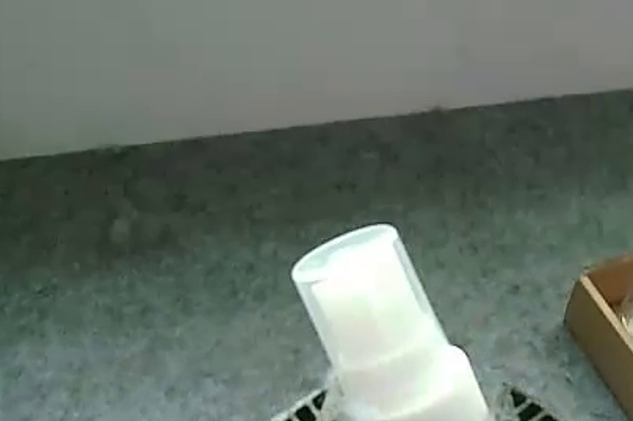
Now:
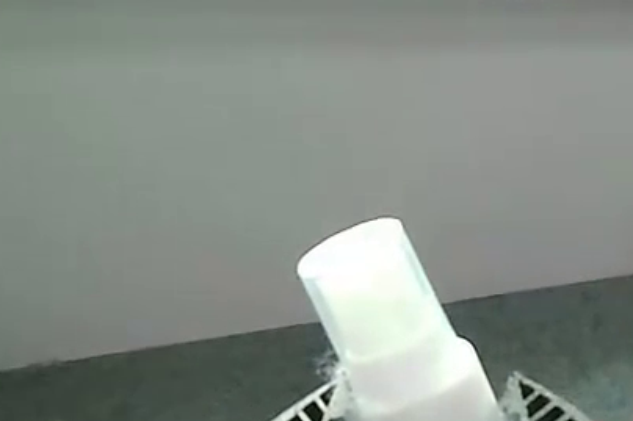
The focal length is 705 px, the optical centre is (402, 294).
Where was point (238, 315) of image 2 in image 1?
[284, 110]
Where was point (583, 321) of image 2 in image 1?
[628, 132]
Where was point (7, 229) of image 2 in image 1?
[55, 11]
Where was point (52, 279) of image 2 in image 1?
[102, 65]
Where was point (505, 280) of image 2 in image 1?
[553, 85]
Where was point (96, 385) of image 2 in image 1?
[151, 174]
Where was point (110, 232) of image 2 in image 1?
[156, 18]
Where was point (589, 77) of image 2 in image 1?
out of view
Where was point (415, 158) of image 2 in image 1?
out of view
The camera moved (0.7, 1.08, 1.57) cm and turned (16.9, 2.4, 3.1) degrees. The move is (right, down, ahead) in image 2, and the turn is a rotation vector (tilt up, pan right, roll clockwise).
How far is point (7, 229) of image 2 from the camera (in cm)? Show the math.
Same point in image 1: (55, 11)
Lens distortion: small
Without the rotation = (55, 11) rotated by (-16.9, -2.4, -3.1) degrees = (33, 248)
Shift in x = 33 - 7 = 26 px
Pixels from centre = 33 - 402 = -369 px
Depth = (focal length · move right - pixels from centre · move ahead) / shift = (705 · 0.7 - (-369) · 1.57) / 26 = (493.5 - (-579.33)) / 26 = 1072.83 / 26 = 41.3 cm
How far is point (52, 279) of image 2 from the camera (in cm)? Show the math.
Same point in image 1: (102, 65)
Lens distortion: small
Without the rotation = (102, 65) rotated by (-16.9, -2.4, -3.1) degrees = (75, 295)
Shift in x = 75 - 52 = 23 px
Pixels from centre = 75 - 402 = -327 px
Depth = (focal length · move right - pixels from centre · move ahead) / shift = (705 · 0.7 - (-327) · 1.57) / 23 = (493.5 - (-513.39)) / 23 = 1006.89 / 23 = 43.8 cm
